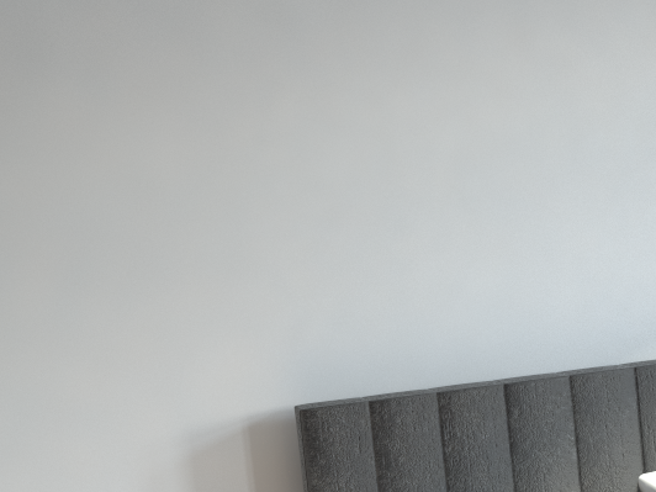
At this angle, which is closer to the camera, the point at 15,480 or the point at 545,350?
the point at 15,480

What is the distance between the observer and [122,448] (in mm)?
2643

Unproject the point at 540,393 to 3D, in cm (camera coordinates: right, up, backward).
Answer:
(52, -36, -264)

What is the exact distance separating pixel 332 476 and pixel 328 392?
248 mm

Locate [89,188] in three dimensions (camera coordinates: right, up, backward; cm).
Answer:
(-58, 14, -266)

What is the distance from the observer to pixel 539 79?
2851mm

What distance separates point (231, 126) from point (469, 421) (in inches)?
36.4

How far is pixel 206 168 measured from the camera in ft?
8.88

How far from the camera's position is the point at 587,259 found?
285 cm

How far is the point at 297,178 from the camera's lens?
2740mm

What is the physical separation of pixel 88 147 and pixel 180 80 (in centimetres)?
28

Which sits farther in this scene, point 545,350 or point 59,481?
point 545,350

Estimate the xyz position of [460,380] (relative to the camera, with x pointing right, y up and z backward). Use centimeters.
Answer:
(34, -34, -278)

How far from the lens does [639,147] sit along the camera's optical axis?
2887 millimetres

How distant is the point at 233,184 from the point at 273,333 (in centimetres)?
38

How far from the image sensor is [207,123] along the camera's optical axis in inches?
107

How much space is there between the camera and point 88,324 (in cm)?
264

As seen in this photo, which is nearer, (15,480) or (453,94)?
(15,480)

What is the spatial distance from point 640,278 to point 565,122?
0.45 metres

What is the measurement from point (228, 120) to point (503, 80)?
707mm

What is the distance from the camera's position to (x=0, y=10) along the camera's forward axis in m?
2.64
